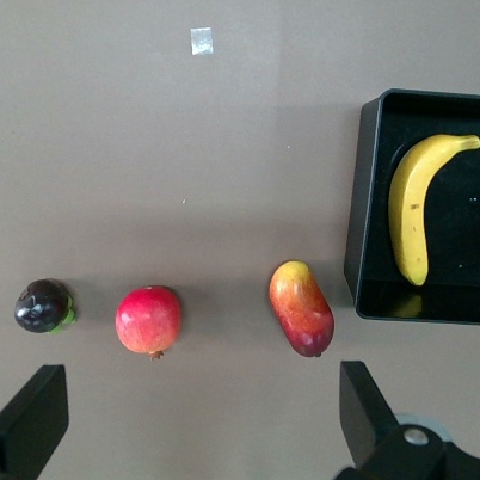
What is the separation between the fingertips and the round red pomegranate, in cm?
From the fingertips, the distance to the round red pomegranate comes to 38.2 cm.
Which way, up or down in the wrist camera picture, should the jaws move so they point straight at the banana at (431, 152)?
For the jaws to point directly at the banana, the camera frame direction is up.
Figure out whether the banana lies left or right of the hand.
The side of the gripper that the banana is on is the right.
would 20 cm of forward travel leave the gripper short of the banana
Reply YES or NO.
YES.
